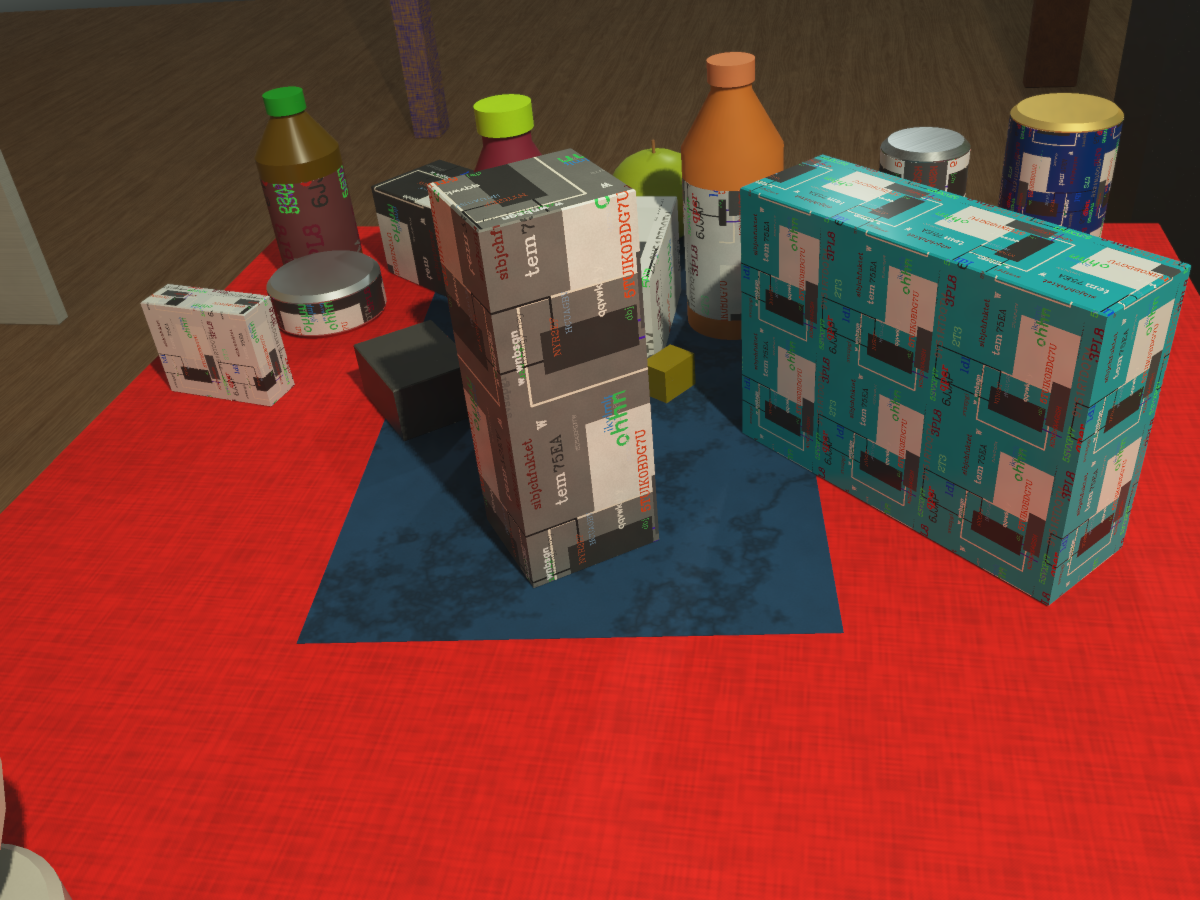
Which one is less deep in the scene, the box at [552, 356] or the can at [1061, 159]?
the box
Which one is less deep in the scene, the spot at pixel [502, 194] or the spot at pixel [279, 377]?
the spot at pixel [502, 194]
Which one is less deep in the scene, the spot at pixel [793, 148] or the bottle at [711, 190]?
the bottle at [711, 190]
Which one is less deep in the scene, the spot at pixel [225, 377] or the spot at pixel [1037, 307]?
the spot at pixel [1037, 307]
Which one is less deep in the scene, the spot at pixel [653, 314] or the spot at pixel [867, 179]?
the spot at pixel [867, 179]
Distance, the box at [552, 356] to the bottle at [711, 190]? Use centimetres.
around 25.4 cm
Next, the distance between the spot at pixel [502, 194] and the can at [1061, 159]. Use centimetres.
around 45.6 cm
